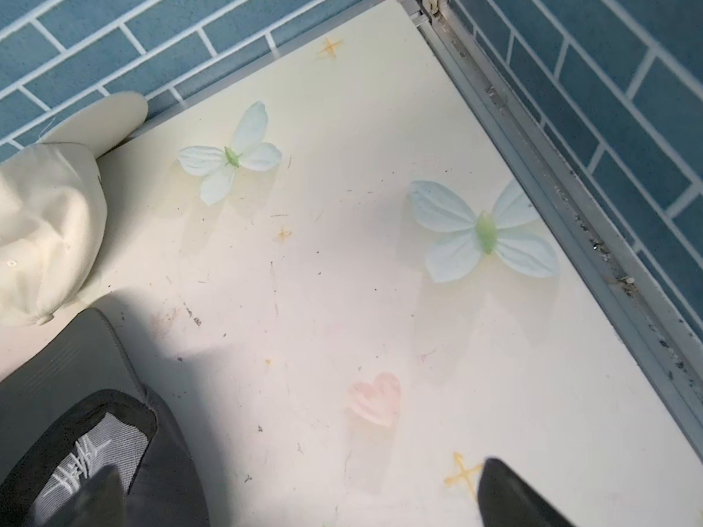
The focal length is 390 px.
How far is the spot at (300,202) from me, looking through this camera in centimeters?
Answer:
35.3
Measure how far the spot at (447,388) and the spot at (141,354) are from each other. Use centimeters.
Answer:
25.6
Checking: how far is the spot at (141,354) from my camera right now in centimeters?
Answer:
32.8
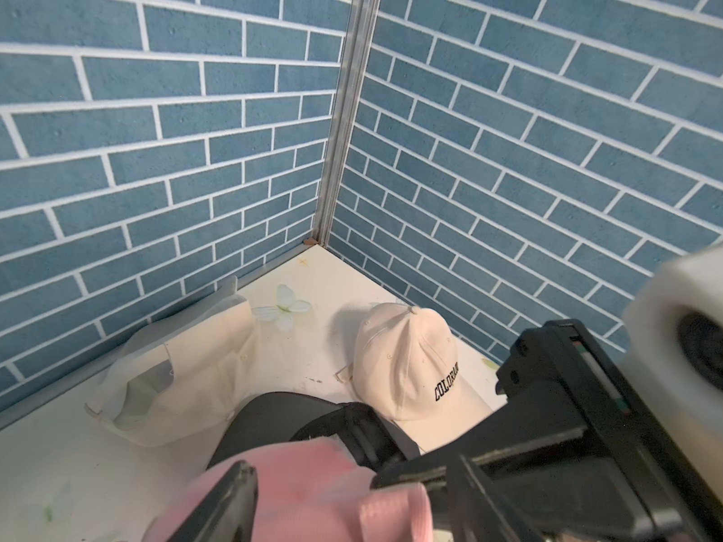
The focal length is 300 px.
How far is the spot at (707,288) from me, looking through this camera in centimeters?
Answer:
5.9
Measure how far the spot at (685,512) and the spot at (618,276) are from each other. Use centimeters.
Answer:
52.8
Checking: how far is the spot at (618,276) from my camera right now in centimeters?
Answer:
50.5
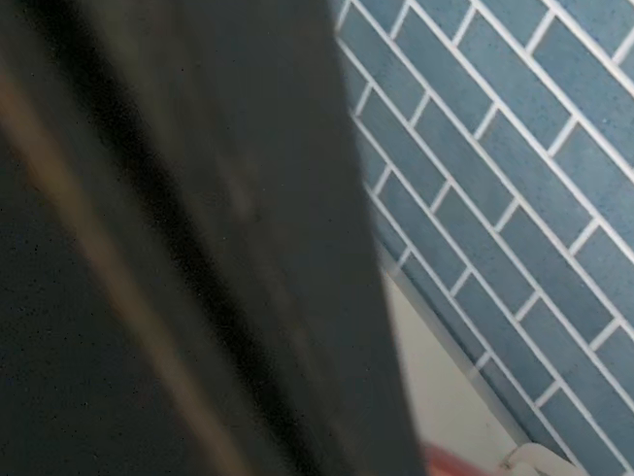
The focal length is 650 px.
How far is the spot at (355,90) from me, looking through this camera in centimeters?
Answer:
64.6
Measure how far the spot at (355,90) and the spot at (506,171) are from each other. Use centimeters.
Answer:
18.3
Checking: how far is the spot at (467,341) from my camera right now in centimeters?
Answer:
58.9
